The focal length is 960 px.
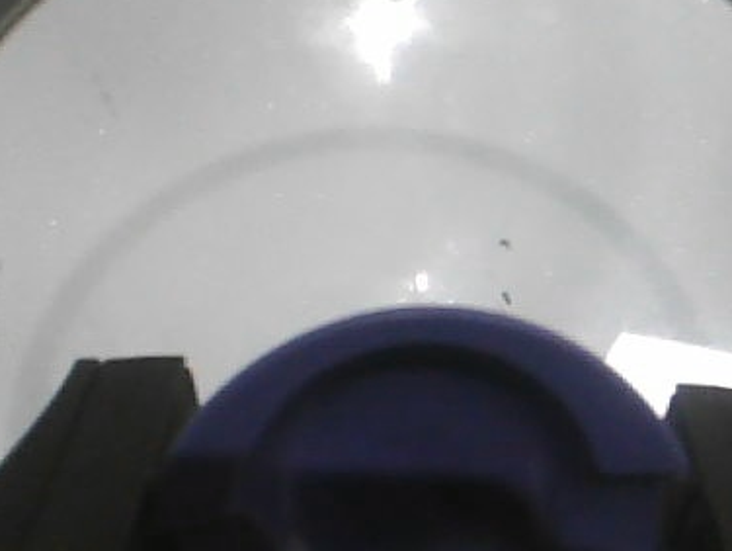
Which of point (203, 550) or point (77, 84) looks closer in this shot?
point (203, 550)

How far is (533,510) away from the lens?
9.5 centimetres

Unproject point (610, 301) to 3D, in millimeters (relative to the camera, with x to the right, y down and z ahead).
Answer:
(56, 6, 219)

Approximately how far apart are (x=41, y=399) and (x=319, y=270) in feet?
0.224

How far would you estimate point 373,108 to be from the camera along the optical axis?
210 millimetres

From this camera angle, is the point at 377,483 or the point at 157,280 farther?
the point at 157,280

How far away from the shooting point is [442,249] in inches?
8.48

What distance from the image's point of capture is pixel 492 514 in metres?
0.095

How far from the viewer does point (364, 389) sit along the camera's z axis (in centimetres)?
9.4

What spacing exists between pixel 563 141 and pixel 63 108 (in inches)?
4.31

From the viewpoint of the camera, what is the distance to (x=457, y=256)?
0.707 ft

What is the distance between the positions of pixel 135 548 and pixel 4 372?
14.8 cm

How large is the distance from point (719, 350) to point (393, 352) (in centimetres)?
15.1

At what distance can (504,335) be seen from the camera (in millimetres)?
93

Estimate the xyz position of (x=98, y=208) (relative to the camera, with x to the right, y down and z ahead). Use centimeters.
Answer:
(-5.9, -1.5, 21.9)

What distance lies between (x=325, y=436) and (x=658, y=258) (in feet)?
0.468

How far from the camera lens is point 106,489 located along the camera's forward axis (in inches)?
3.60

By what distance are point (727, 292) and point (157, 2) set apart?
5.60 inches

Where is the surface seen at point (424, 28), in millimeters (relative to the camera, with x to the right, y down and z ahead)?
(13, -53, 205)

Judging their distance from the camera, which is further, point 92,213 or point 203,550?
point 92,213

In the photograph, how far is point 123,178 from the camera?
21.7 centimetres
